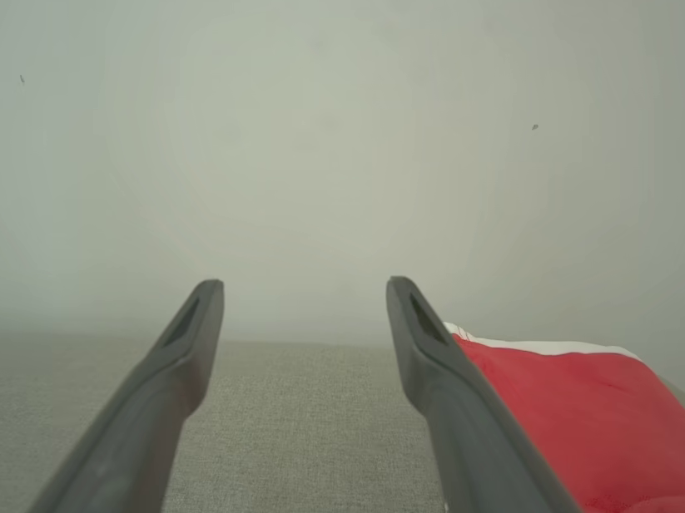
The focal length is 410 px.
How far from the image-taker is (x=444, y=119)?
0.44 metres

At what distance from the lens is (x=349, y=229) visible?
1.610ft

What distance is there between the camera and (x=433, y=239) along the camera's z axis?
498 millimetres

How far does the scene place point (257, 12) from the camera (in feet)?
1.30

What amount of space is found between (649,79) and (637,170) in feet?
0.32

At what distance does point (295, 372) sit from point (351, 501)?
0.420ft

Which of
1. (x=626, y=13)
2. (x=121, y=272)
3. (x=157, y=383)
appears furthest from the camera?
(x=121, y=272)

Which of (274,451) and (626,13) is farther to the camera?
(626,13)

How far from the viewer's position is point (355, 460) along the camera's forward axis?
278mm

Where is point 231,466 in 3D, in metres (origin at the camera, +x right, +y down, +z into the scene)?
(-0.072, 0.136, 0.263)

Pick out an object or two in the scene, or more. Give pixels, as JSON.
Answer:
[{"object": "garment", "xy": [585, 415]}]

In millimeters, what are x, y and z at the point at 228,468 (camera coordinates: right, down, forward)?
(-73, 136, 261)

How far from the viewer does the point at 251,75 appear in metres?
0.42

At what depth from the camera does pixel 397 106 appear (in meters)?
0.44

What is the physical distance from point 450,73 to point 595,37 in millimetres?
148

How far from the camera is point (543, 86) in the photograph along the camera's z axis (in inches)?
17.10

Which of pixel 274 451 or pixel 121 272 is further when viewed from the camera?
pixel 121 272

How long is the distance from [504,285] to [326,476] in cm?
35.0
